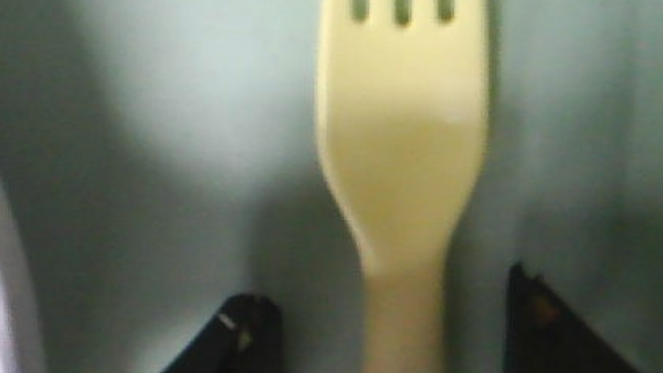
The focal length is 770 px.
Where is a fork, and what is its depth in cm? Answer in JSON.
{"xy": [401, 84], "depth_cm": 11.2}
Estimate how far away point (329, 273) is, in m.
0.127
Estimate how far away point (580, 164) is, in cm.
11.9
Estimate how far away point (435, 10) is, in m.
0.111
